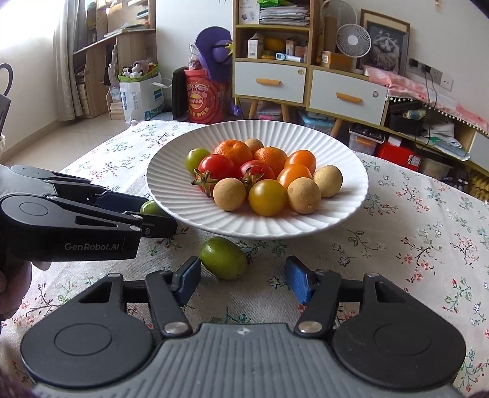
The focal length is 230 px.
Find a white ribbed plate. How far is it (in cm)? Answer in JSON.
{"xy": [168, 178], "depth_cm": 19.8}
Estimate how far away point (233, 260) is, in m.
0.146
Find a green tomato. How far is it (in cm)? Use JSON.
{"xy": [221, 256], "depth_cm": 14.7}
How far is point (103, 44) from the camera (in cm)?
131.0
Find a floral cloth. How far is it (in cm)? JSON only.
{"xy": [416, 231], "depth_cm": 19.1}
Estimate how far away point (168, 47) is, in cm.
127.7
